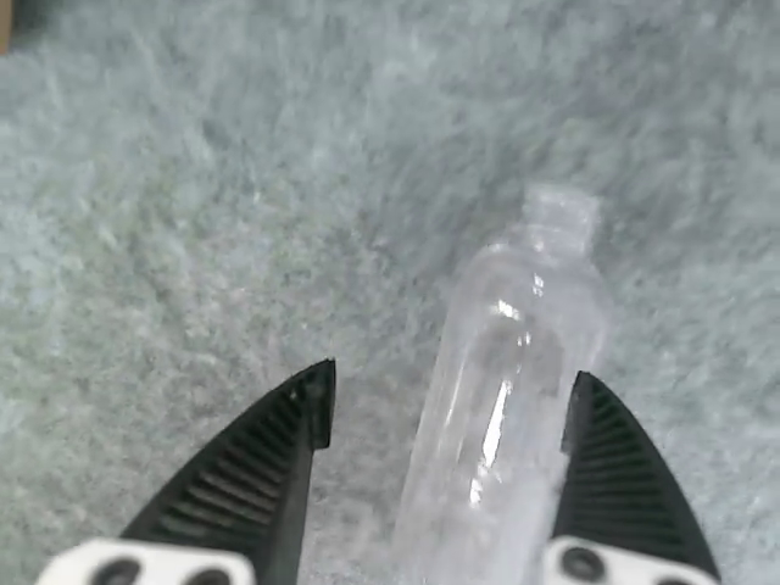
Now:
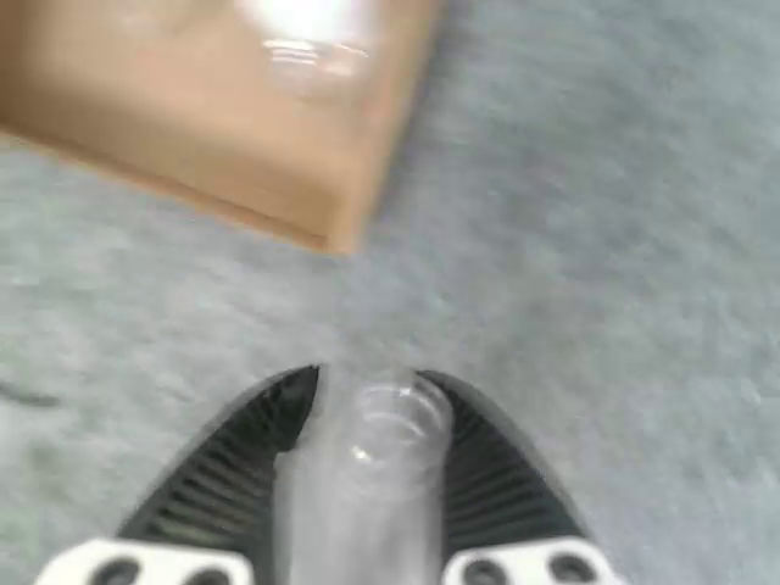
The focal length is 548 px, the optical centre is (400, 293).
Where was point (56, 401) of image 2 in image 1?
out of view
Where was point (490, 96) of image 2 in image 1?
out of view
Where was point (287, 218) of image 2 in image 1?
out of view
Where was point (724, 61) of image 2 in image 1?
out of view
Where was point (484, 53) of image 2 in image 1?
out of view
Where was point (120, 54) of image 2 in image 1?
out of view
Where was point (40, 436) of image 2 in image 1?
out of view
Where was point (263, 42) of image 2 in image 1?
out of view
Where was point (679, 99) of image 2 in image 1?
out of view
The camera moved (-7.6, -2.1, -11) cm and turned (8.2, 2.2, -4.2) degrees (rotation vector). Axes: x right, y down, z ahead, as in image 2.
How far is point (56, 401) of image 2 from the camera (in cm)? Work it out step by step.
Match in image 1: out of view, so can't triangulate
Depth by eye ≈ 24.9 cm
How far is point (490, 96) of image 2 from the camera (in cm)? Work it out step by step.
Match in image 1: out of view, so can't triangulate
Depth by eye ≈ 24.9 cm
